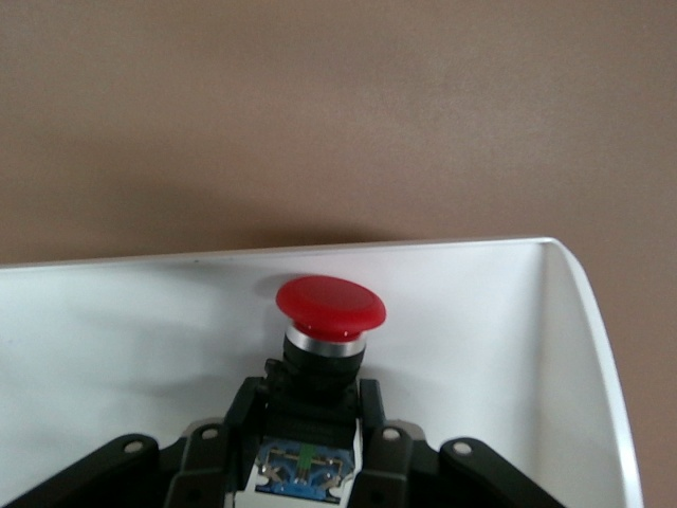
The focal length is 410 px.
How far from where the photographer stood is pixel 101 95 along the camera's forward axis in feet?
0.947

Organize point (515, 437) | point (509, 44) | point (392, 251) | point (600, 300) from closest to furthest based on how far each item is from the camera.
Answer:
point (392, 251) → point (515, 437) → point (509, 44) → point (600, 300)

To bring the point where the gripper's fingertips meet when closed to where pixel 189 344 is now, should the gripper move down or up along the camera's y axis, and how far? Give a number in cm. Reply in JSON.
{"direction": "up", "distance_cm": 2.0}

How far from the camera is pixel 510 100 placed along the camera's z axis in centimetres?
28.4

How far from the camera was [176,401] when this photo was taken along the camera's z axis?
0.624 feet

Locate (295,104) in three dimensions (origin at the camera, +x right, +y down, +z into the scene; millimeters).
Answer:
(-32, -107, 287)

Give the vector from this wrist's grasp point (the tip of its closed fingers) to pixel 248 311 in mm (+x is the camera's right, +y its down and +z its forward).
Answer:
(-29, -36, 11)

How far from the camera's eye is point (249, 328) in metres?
0.178

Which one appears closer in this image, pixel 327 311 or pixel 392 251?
pixel 327 311

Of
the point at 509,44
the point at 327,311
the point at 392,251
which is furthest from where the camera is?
the point at 509,44

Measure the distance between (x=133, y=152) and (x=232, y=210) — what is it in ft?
0.268

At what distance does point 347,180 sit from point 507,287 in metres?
0.156

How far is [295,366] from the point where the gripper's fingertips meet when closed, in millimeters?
23

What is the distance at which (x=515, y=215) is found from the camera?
30.1cm

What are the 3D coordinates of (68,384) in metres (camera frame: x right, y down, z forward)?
(-0.125, 0.059, 0.185)

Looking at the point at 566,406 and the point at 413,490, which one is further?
the point at 566,406

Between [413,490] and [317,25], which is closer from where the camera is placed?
[413,490]

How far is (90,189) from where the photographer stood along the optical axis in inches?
11.94

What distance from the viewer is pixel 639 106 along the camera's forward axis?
0.283 m

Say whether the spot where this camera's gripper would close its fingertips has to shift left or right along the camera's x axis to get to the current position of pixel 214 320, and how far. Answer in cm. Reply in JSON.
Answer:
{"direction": "left", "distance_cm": 4.4}

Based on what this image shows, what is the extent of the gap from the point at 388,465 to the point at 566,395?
0.372 feet

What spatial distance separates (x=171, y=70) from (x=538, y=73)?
255 mm

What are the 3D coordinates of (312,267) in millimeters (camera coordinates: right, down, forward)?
(-12, 5, 169)

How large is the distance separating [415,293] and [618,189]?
0.220 meters

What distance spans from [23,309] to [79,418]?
0.059m

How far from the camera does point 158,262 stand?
16.8 centimetres

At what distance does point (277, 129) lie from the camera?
0.291m
